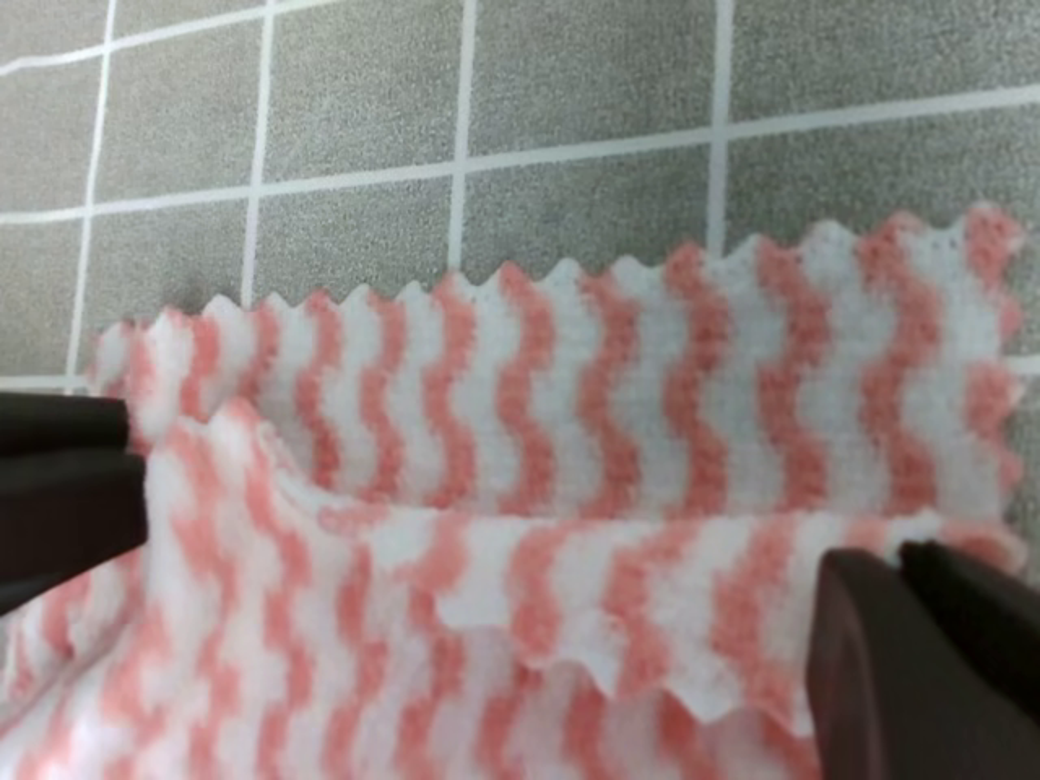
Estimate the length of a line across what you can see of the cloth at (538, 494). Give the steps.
Real span ≈ 12.9 cm
Opposite edges: (149, 499), (1008, 490)
Span in the image = √((1008 − 149)² + (499 − 490)²) = 859 px
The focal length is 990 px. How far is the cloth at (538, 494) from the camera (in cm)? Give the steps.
Distance from the camera = focal length × real span ÷ span in the image = 990 × 12.9 ÷ 859 = 14.9 cm
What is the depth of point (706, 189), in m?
0.164
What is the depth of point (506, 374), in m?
0.168
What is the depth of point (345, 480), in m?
0.178
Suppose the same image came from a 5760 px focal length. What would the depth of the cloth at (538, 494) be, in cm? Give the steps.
Distance from the camera = focal length × real span ÷ span in the image = 5760 × 12.9 ÷ 859 = 86.5 cm
